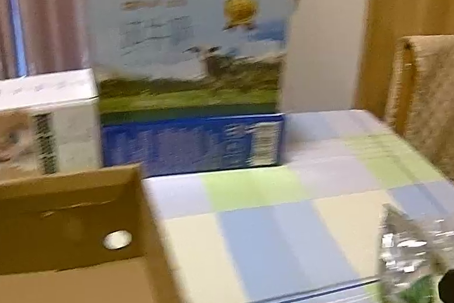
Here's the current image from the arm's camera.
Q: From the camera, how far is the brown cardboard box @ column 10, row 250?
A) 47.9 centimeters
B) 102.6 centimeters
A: A)
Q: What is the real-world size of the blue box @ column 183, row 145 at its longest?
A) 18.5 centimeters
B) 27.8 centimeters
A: B)
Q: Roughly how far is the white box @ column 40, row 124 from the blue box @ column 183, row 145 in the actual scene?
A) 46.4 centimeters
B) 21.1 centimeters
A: B)
